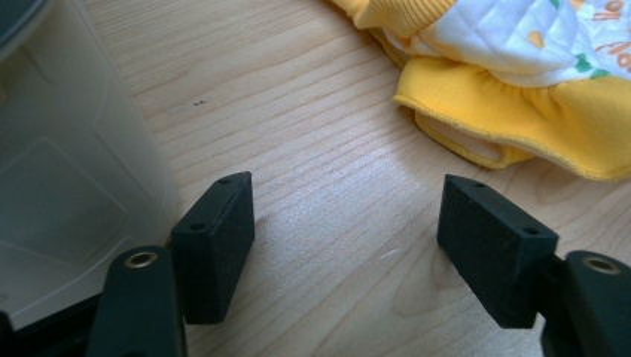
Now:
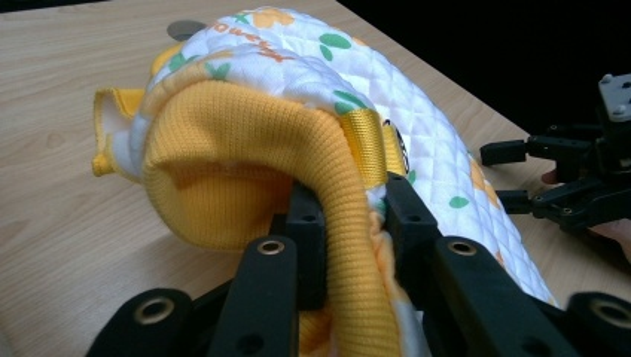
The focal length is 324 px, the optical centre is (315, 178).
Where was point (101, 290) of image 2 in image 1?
[196, 28]
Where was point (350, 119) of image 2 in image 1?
out of view
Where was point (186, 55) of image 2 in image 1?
out of view
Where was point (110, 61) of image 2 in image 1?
out of view
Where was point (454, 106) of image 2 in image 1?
out of view
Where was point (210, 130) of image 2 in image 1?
out of view
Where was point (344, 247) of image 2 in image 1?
out of view
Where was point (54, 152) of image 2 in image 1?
out of view
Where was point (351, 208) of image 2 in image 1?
out of view
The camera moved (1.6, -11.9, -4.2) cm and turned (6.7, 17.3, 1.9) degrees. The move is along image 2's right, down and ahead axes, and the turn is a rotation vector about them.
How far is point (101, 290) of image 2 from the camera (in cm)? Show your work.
Same point in image 1: (196, 28)
Lens distortion: small
With the camera's turn undone = (196, 28) rotated by (-6.7, -17.3, -1.9) degrees = (71, 56)
Disparity in y = 56 - 290 = -234 px
Pixels from centre = 56 - 178 = -122 px
Depth = (focal length * move down - pixels from centre * move ahead) / disparity = (324 * (-11.9) - (-122) * (-4.2)) / (-234) = (-3855.6 - 512.4) / (-234) = -4368 / (-234) = 18.7 cm
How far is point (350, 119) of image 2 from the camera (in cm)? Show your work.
Same point in image 1: out of view, so can't triangulate
Estimated depth ~ 8.7 cm
